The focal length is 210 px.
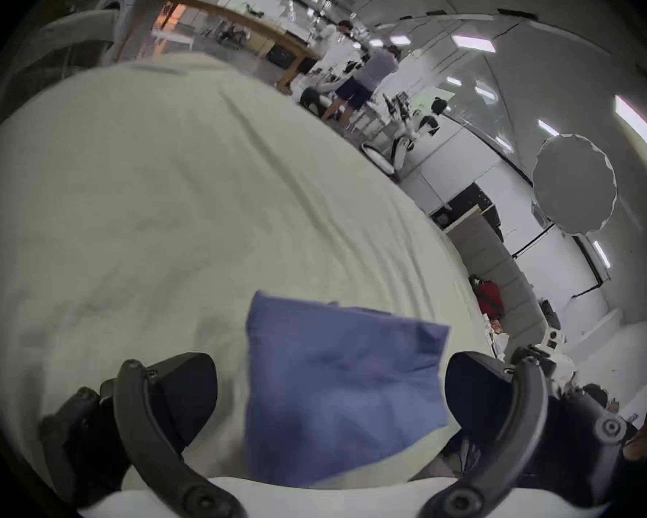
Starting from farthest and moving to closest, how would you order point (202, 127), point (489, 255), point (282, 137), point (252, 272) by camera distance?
point (489, 255) > point (282, 137) > point (202, 127) > point (252, 272)

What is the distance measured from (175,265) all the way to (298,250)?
0.150 m

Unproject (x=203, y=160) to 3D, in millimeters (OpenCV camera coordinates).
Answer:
(-163, -130, 227)

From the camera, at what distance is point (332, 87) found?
2731 millimetres

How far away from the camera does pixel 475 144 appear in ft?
7.723

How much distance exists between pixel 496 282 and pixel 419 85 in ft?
19.235

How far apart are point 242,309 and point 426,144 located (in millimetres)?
4174

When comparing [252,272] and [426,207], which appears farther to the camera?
[426,207]

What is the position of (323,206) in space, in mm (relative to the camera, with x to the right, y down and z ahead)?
(0, -97, 375)

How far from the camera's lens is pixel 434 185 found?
9.459 feet

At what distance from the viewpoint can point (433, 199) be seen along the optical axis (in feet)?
9.368

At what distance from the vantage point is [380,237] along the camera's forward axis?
1.604 ft

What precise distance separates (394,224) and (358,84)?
2811 millimetres

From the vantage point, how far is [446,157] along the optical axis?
276.5 centimetres

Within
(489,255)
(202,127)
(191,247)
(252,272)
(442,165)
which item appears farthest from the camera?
(442,165)

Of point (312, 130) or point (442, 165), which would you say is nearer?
point (312, 130)

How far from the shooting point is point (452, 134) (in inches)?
106.92

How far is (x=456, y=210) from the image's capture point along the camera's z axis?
3.962m

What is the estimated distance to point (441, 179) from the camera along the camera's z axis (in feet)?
9.133

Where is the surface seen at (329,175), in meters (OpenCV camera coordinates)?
(0.014, -0.209, 0.490)

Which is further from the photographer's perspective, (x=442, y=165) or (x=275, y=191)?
(x=442, y=165)

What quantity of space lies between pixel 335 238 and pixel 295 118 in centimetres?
55.1

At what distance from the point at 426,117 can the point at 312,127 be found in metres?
2.208
